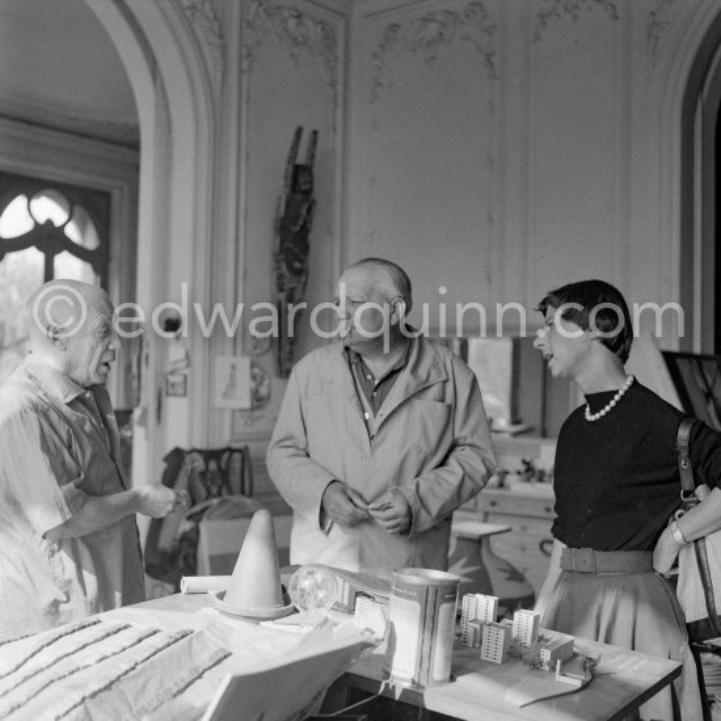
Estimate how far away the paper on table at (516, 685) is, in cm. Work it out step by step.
Edges: (457, 682), (592, 667)
Actual size: about 24.8 cm
Apparent size = sqrt((592 - 457)^2 + (682 - 667)^2) = 136 px
Focal length: about 910 px
Depth = focal length * actual size / apparent size = 910 * 24.8 / 136 = 165.9 cm
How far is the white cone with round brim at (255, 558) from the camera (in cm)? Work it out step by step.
Edges: (255, 512), (279, 617)
Actual size: about 23.7 cm
Apparent size = sqrt((279 - 255)^2 + (617 - 512)^2) = 108 px
Depth = focal length * actual size / apparent size = 910 * 23.7 / 108 = 199.7 cm
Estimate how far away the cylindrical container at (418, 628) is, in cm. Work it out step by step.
Edges: (427, 568), (417, 686)
Actual size: about 21.7 cm
Apparent size = sqrt((427 - 417)^2 + (686 - 568)^2) = 118 px
Depth = focal length * actual size / apparent size = 910 * 21.7 / 118 = 167.3 cm
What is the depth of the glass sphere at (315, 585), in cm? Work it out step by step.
Edges: (288, 588), (337, 588)
Actual size: about 11.0 cm
Apparent size = 337 - 288 = 49 px
Depth = focal length * actual size / apparent size = 910 * 11.0 / 49 = 204.3 cm
